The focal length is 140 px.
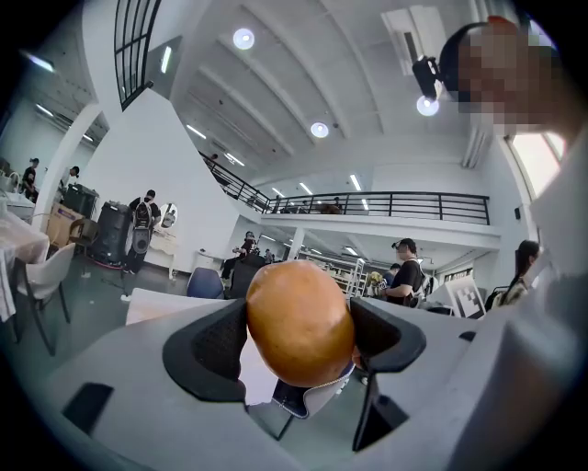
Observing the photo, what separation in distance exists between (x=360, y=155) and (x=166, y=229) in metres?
5.65

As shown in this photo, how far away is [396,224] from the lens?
2698 mm

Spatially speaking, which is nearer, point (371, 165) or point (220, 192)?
point (220, 192)

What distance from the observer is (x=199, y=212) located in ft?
9.17

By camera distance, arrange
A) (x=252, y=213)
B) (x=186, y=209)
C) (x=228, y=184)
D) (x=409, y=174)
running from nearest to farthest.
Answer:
1. (x=186, y=209)
2. (x=409, y=174)
3. (x=228, y=184)
4. (x=252, y=213)

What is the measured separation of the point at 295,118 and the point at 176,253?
548.0cm

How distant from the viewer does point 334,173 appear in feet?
18.59

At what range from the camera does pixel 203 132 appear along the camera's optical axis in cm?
481.8

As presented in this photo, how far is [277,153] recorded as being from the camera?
594.2 cm

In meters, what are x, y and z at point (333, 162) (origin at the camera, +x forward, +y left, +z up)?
(4.510, -1.306, 2.526)

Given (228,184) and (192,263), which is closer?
(192,263)

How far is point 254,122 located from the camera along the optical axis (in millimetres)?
4470

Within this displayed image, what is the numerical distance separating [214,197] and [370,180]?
591.3 centimetres

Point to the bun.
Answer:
(299, 323)

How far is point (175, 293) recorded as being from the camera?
1.79 meters

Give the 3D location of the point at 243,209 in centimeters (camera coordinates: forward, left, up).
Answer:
(504.6, 198.5, 92.8)

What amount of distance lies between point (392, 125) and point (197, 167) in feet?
18.26

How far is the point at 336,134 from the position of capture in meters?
4.39
